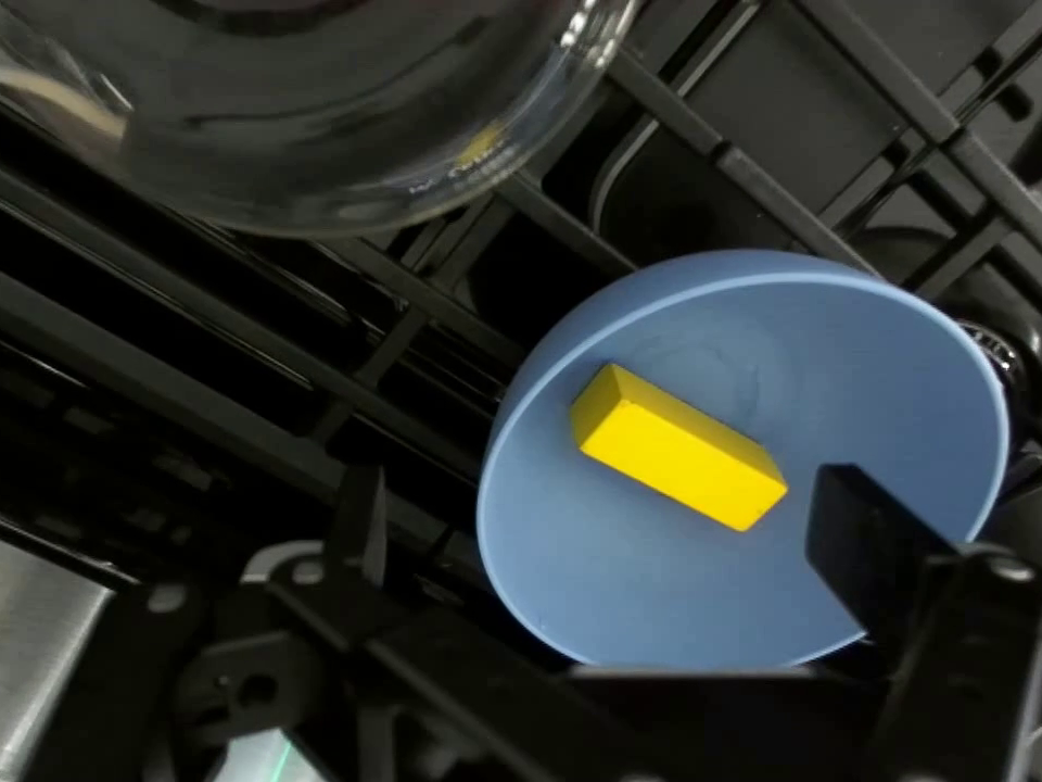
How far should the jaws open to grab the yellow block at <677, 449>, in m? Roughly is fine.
About 0.04 m
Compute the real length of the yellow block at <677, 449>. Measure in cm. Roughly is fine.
About 9 cm
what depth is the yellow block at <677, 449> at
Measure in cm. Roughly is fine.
About 30 cm
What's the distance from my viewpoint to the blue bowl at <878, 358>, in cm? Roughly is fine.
About 26 cm
